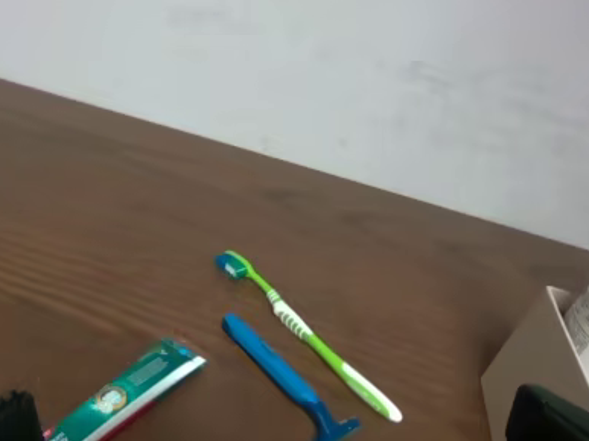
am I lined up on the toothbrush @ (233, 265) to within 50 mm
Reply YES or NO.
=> NO.
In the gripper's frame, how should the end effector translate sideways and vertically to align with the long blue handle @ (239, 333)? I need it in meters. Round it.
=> Move 0.02 m left and 0.13 m down.
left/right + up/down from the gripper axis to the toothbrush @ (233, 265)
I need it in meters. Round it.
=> It's 0.02 m left and 0.12 m down in the gripper's frame.
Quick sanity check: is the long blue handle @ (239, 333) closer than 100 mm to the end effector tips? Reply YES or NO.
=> NO.
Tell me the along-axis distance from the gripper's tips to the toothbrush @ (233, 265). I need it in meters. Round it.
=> 0.28 m from the fingertips.
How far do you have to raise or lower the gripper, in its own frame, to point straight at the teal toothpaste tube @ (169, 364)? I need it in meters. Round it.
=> Shift 0.13 m down.
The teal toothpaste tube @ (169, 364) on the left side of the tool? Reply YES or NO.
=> YES.
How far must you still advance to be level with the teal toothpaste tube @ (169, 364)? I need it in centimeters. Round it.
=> Around 16 cm to go.
